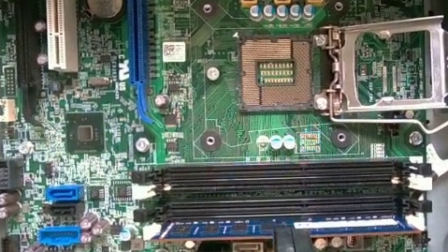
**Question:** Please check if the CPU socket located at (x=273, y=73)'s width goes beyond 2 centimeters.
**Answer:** Yep

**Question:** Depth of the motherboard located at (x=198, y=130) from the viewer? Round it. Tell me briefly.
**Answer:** Roughly 21 centimeters from the viewpoint.

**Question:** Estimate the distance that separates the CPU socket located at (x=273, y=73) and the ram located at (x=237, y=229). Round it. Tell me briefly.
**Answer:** Somewhere around 9 centimeters.

